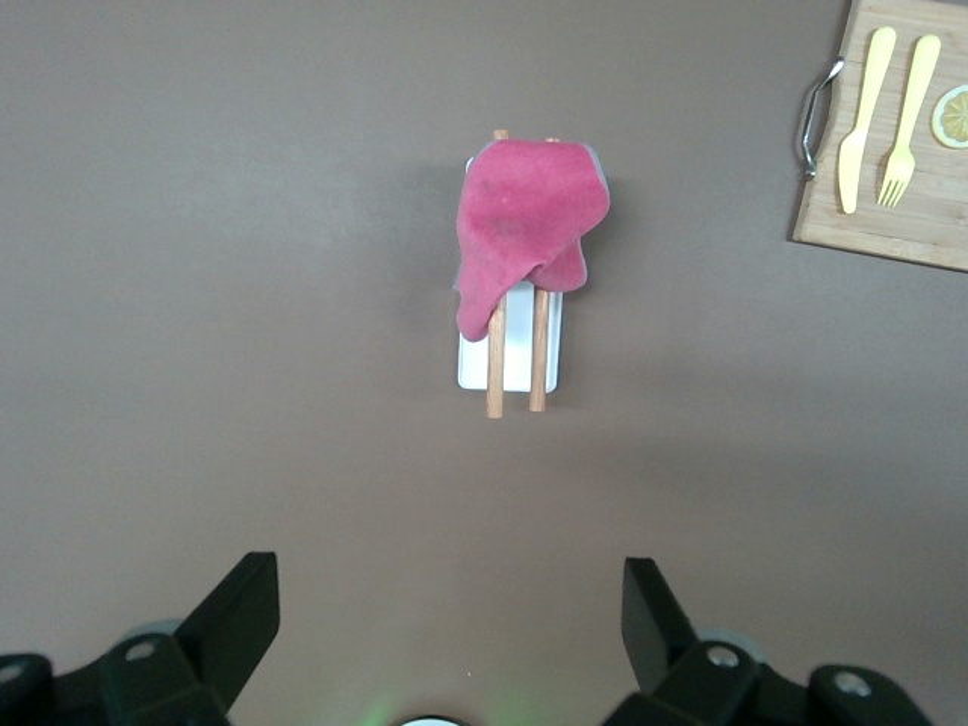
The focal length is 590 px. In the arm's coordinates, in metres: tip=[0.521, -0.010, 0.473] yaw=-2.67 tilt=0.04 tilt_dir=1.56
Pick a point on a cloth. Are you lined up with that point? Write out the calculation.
Cloth: at (533, 195)
Where the gripper would land: (485, 390)
Error right in the picture ≈ 0.043 m
Error up in the picture ≈ 0.163 m
Picture right, in the arm's axes = (cos(yaw), sin(yaw)) = (cos(-2.67), sin(-2.67)) = (-0.891, -0.454)
Picture up, in the arm's axes = (-sin(yaw), cos(yaw)) = (0.454, -0.891)
Move = error right × picture right + error up × picture up = 0.043 × (-0.891, -0.454) + 0.163 × (0.454, -0.891) = (0.036, -0.165) m
Target = tip + move = (0.521, -0.010) + (0.036, -0.165) = (0.557, -0.175) m
Length of the move = √(0.036² + (-0.165)²) = 0.169 m
Lined up (within 0.02 m)? 0.169 ≥ 0.02, so no
